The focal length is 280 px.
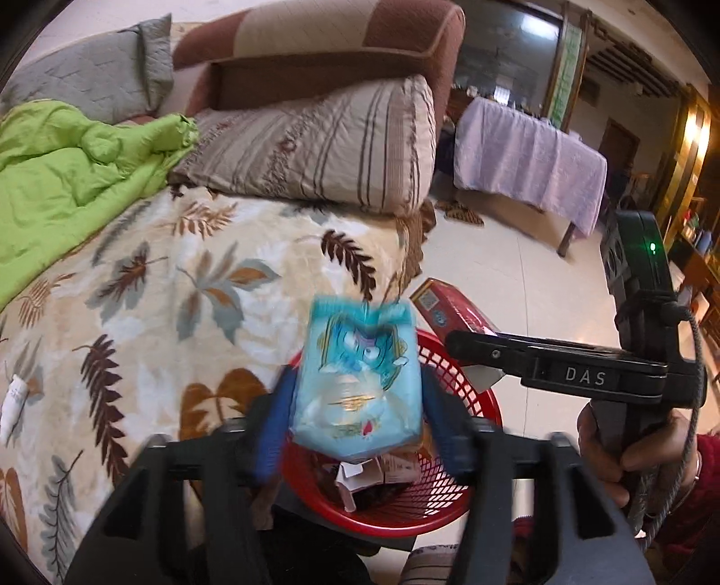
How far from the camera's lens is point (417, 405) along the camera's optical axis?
94 mm

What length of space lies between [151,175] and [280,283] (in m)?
0.499

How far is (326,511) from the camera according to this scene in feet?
0.489

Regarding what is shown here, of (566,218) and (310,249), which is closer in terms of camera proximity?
(310,249)

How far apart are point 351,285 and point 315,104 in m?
0.486

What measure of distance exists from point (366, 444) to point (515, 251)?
1.627 m

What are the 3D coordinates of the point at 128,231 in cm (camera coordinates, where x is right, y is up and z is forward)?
(-43.4, 12.7, 37.4)

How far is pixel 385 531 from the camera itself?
14.1 centimetres

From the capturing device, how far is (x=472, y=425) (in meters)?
0.076

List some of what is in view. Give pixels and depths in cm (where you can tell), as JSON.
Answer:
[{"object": "white tube", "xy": [16, 401]}, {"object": "blue cartoon snack packet", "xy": [360, 383], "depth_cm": 10.1}, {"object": "lilac-draped table", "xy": [527, 157], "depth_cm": 126.9}, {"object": "red cigarette pack", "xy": [455, 306], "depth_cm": 17.7}, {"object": "red mesh basket", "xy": [405, 513]}, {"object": "striped pillow", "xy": [315, 144], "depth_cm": 45.5}]

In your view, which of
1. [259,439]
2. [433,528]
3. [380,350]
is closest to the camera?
[259,439]

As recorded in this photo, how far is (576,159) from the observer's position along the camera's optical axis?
43.20 inches

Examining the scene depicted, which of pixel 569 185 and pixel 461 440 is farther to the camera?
pixel 569 185

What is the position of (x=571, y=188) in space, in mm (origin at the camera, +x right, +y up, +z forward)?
(1311, 682, 1228)

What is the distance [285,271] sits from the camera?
33.8 centimetres

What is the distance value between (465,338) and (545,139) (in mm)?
1703

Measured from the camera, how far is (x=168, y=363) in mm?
216

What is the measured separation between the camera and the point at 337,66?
48.7cm
